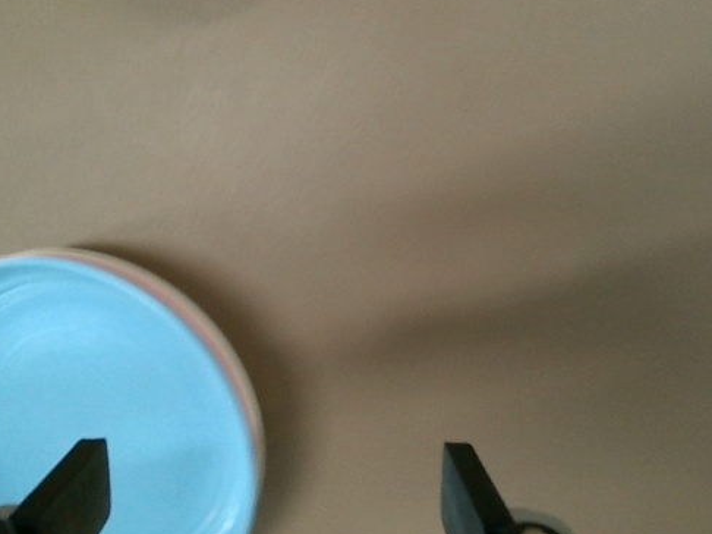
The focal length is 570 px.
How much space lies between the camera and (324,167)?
26.9 centimetres

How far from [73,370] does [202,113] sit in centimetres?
15.0

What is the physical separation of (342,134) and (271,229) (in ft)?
0.188

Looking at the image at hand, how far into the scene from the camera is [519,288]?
27.4cm

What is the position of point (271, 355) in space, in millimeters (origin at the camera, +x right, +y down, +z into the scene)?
(-44, 45, 291)

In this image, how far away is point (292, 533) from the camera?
12.28 inches

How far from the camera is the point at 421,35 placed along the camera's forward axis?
25.4 centimetres

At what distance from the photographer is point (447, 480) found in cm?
14.3

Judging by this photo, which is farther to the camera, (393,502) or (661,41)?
(393,502)

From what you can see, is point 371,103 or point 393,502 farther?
point 393,502

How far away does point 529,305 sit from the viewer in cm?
27.6

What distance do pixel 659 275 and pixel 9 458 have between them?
351 mm

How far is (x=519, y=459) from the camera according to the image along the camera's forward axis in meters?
0.292

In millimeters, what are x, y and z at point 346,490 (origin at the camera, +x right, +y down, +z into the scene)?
(-6, 118, 304)

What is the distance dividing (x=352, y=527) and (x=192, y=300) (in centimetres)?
14.9

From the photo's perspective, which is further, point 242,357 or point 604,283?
point 242,357

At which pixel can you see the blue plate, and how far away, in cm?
(66, 418), 29.7 cm

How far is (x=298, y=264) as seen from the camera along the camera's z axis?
28.0 centimetres
